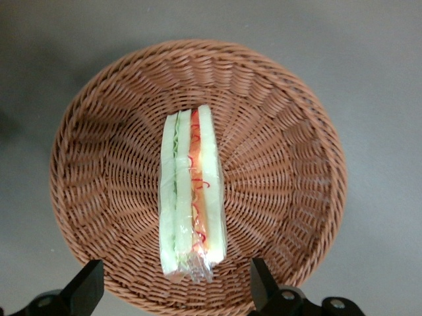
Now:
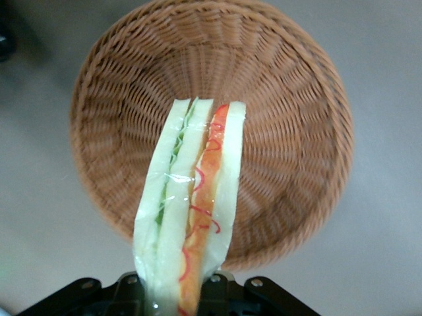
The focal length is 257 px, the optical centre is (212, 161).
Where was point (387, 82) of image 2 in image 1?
[354, 92]
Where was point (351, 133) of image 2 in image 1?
[338, 146]
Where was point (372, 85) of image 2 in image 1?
[342, 97]
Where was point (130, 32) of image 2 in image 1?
[102, 91]
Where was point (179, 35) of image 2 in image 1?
[151, 85]
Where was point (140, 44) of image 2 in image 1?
[113, 100]
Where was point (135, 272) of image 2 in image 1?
on the gripper
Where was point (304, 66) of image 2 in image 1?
[280, 93]
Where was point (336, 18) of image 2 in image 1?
[295, 44]
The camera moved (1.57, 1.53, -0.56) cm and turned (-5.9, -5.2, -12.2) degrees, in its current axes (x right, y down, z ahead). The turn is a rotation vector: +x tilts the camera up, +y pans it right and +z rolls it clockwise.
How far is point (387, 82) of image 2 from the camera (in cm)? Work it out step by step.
Match in image 1: (354, 92)
Lens distortion: small
Without the rotation = (354, 92) rotated by (5.9, 5.2, 12.2) degrees = (406, 95)
Disparity in x = 406 − 387 = 19 px
Pixels from centre = 406 − 212 = 194 px
Depth = (focal length × move right − pixels from centre × move ahead) ÷ disparity = (257 × 1.57 − 194 × (-0.56)) ÷ 19 = (403.49 − (-108.64)) ÷ 19 = 512.13 ÷ 19 = 27.0 cm
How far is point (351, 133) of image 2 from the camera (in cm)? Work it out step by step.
Match in image 1: (338, 146)
Lens distortion: small
Without the rotation = (338, 146) rotated by (5.9, 5.2, 12.2) degrees = (372, 149)
Disparity in x = 372 − 351 = 21 px
Pixels from centre = 372 − 212 = 160 px
Depth = (focal length × move right − pixels from centre × move ahead) ÷ disparity = (257 × 1.57 − 160 × (-0.56)) ÷ 21 = (403.49 − (-89.6)) ÷ 21 = 493.09 ÷ 21 = 23.5 cm
